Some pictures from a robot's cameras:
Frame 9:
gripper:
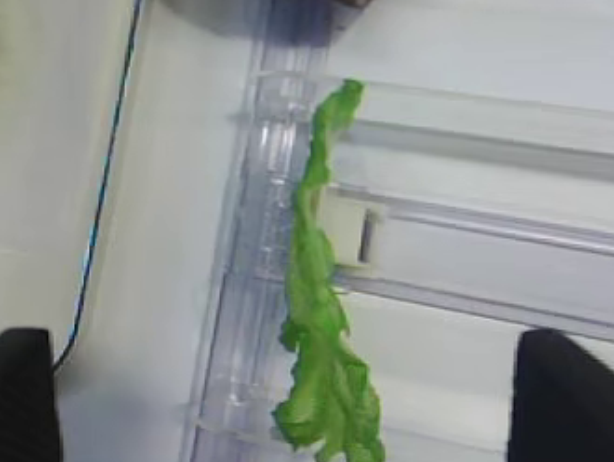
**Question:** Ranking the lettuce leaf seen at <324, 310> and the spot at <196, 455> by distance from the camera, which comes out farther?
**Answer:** The spot at <196, 455>

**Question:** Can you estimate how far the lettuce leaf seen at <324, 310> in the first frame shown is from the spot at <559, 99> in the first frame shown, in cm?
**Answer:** Approximately 14 cm

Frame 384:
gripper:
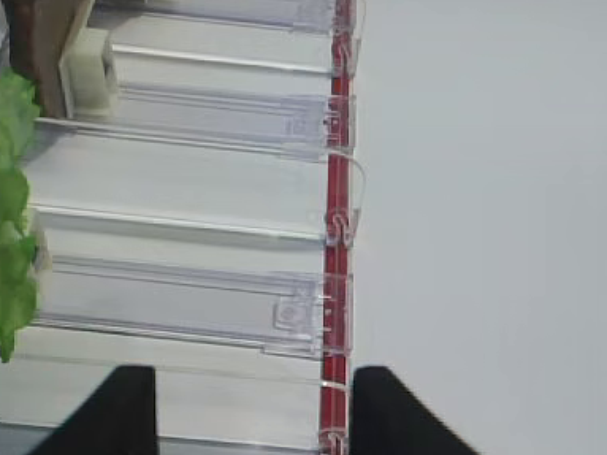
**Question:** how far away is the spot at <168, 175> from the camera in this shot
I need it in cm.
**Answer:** Approximately 38 cm

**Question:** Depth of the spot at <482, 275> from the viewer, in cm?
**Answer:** Approximately 36 cm

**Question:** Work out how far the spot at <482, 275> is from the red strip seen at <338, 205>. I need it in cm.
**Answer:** Approximately 8 cm

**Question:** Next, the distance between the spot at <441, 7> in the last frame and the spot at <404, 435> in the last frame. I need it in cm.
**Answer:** Approximately 43 cm

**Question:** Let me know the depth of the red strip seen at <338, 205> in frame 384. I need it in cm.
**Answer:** Approximately 38 cm

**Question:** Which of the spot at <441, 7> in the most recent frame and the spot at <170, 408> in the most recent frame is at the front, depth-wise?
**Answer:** The spot at <170, 408> in the most recent frame

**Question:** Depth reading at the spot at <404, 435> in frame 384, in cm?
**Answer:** Approximately 9 cm

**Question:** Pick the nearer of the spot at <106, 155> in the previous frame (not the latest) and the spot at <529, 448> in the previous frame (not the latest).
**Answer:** The spot at <529, 448> in the previous frame (not the latest)

